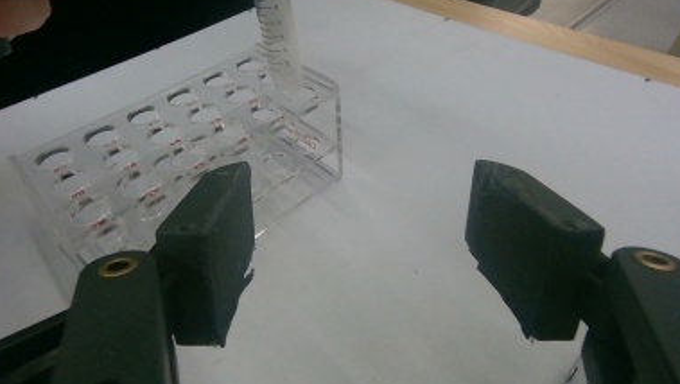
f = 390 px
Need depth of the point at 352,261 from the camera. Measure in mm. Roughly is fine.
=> 224
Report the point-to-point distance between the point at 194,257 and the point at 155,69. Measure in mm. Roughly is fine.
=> 372
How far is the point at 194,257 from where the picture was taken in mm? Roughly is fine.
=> 71
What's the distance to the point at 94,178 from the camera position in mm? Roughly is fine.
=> 182
